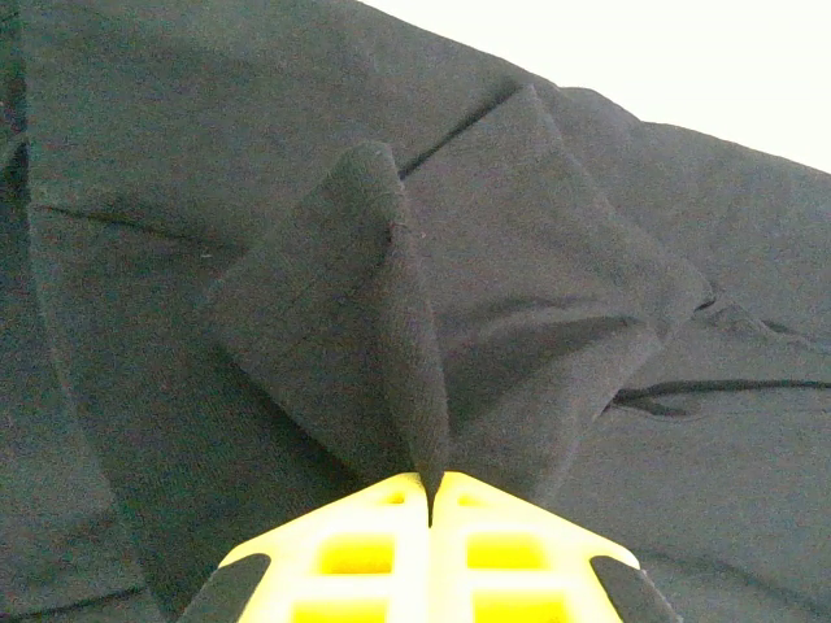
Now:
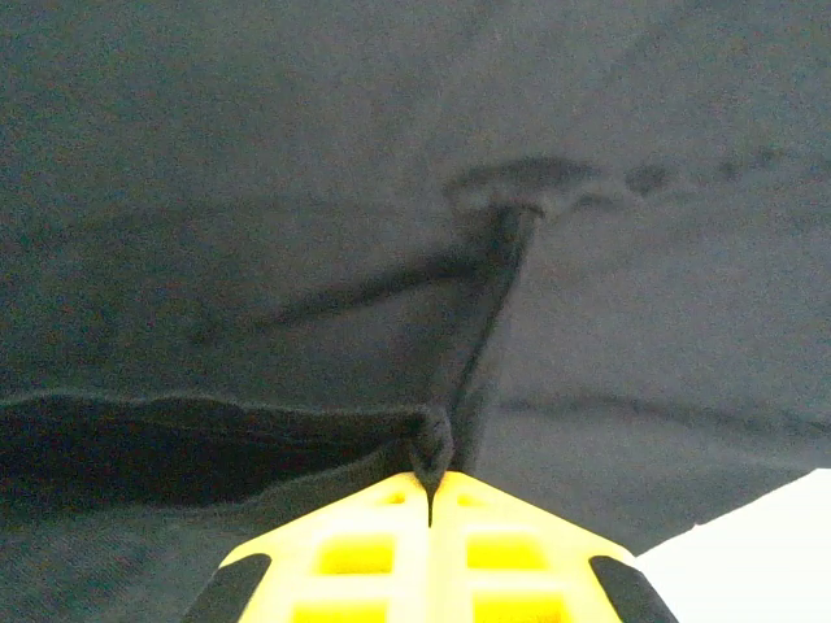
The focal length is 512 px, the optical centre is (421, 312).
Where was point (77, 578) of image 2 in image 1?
out of view
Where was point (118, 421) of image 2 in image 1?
hidden
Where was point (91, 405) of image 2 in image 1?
hidden
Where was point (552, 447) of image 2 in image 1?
[674, 599]
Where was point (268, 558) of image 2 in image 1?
on the gripper
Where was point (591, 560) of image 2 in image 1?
on the gripper
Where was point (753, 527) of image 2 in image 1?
out of view
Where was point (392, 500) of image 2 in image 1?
on the gripper
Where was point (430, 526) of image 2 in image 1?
on the gripper
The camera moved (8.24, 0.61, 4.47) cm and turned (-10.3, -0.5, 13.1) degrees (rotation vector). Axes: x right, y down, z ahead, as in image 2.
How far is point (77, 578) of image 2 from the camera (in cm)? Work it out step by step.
In image 1: out of view, so can't triangulate
Depth by eye ~ 13.5 cm
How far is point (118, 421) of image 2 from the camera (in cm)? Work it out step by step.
In image 1: hidden, so can't triangulate
Depth by eye ~ 13.7 cm
